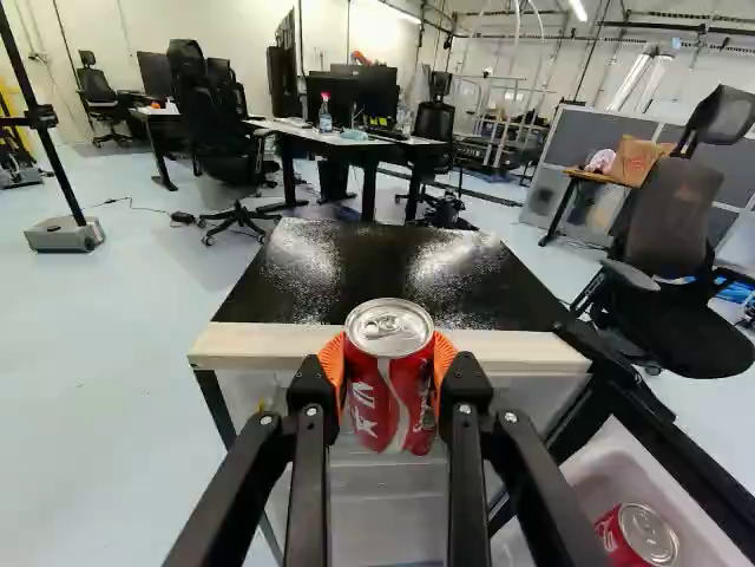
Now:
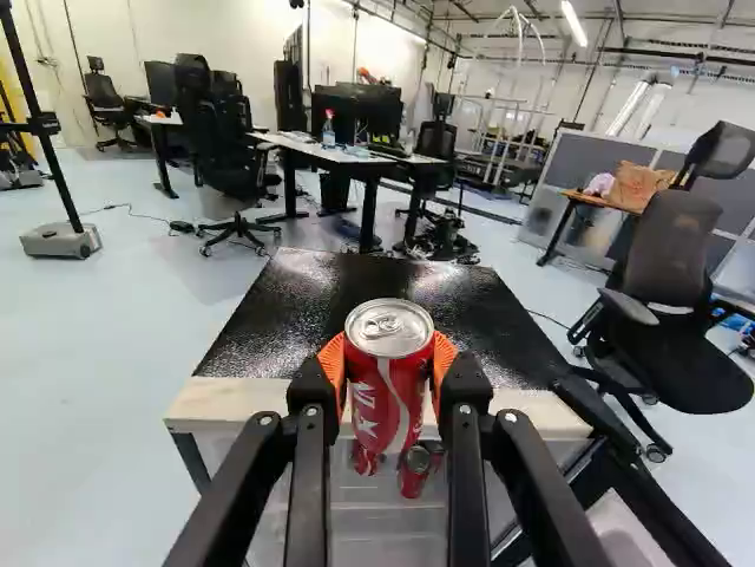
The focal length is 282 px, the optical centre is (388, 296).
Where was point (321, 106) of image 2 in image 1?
[316, 91]
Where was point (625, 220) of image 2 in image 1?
[627, 196]
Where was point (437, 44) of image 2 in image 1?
[432, 24]
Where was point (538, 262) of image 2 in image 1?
[540, 243]
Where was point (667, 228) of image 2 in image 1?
[667, 198]
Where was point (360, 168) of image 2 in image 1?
[358, 151]
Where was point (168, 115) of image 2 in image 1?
[163, 106]
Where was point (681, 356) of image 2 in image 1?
[683, 323]
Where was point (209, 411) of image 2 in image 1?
[229, 348]
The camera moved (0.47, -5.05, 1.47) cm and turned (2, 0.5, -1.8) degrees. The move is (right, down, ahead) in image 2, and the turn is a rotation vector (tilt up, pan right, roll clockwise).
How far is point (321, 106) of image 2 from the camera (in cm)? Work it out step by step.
Match in image 1: (316, 91)
Lens distortion: small
Without the rotation = (316, 91) rotated by (-2, -0.5, 1.8) degrees = (321, 103)
Disparity in y = 103 - 106 = -3 px, too small to triangulate
Depth by eye ≈ 206.4 cm
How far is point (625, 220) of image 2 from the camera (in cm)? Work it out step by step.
Match in image 1: (627, 196)
Lens distortion: small
Without the rotation = (627, 196) rotated by (-2, -0.5, 1.8) degrees = (623, 215)
Disparity in y = 215 - 220 = -5 px, too small to triangulate
Depth by eye ≈ 274.5 cm
